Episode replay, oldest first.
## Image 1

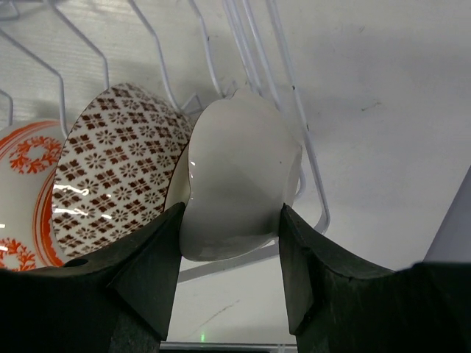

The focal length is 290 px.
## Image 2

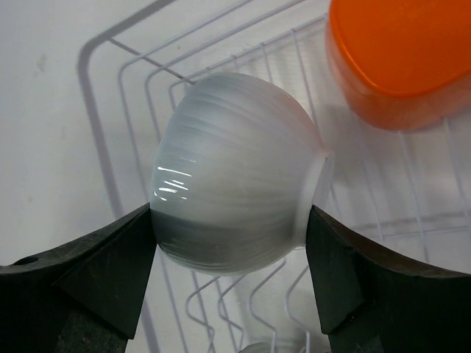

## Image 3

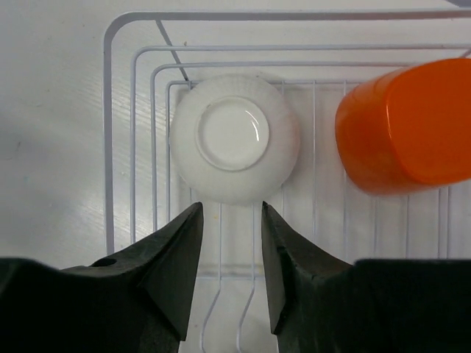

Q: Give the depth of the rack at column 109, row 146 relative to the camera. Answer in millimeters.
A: About 194 millimeters.
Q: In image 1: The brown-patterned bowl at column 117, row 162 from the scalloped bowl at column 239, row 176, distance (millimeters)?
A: Roughly 57 millimeters in a straight line.
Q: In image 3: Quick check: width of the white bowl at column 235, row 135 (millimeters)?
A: My estimate is 103 millimeters.
